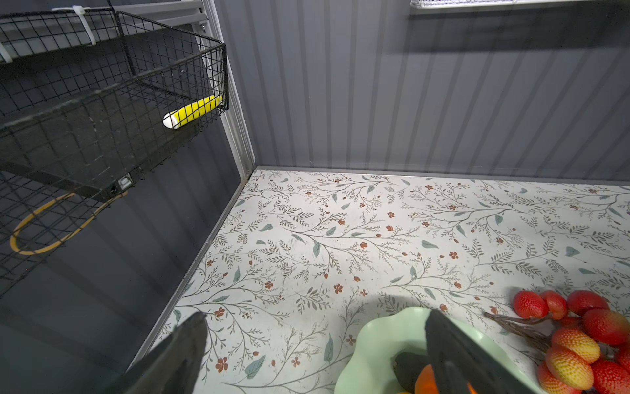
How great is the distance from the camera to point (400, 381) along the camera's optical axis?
0.277 metres

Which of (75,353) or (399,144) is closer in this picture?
(75,353)

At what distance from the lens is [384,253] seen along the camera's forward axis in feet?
1.452

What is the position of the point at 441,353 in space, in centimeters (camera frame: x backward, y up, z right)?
(-8.3, -5.5, 4.7)

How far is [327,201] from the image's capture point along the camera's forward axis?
56.0 cm

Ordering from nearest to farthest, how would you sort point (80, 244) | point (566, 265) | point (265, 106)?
point (80, 244)
point (566, 265)
point (265, 106)

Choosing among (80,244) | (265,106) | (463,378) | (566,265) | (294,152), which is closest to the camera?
(463,378)

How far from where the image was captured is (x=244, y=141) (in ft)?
2.195

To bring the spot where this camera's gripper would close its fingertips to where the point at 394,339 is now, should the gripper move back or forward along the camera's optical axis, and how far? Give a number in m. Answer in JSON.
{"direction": "forward", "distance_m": 0.204}

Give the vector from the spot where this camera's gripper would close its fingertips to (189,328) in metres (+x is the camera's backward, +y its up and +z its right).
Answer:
(0.012, 0.005, -0.046)

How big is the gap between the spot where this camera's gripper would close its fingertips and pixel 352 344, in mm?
293

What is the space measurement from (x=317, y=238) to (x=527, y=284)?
380 mm

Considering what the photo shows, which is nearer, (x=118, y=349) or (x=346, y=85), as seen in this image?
(x=118, y=349)

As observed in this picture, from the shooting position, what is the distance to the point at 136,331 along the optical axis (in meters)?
0.383

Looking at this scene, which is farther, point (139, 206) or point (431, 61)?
point (431, 61)

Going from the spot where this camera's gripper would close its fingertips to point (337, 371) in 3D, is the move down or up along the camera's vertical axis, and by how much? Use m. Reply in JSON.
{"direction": "down", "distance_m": 0.180}

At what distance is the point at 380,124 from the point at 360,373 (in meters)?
0.509

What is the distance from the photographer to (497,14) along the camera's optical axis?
1.375 ft

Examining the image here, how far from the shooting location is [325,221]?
51.3cm

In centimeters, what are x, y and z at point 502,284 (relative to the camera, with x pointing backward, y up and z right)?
(-38.4, -14.2, 32.5)

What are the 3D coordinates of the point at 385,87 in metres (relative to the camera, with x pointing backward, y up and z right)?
(-0.529, 0.245, 0.167)

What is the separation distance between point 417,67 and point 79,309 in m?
0.712

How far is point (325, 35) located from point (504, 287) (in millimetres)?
575

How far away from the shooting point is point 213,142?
22.44 inches

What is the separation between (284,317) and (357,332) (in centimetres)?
11.9

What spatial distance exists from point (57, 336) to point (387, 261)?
1.615ft

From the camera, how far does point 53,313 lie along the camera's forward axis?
0.273m
